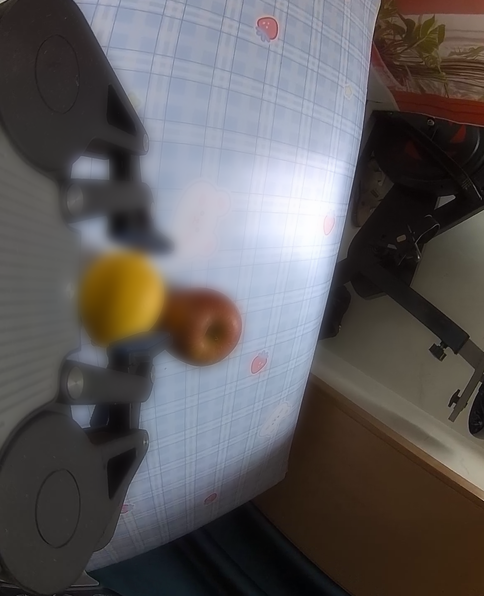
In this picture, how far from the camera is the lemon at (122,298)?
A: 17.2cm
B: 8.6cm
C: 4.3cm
A
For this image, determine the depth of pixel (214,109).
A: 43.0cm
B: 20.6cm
B
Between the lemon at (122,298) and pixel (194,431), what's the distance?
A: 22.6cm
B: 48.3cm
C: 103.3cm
A
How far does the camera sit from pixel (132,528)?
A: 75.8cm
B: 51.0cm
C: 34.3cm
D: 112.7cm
C
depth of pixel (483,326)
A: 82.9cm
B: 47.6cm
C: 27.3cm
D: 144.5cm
A
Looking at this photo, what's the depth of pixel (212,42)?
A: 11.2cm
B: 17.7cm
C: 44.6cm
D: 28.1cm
B
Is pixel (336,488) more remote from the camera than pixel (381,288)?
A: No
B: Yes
A
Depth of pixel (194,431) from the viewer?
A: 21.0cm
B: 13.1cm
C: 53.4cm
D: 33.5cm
D
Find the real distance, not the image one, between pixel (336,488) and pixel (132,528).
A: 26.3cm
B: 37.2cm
B
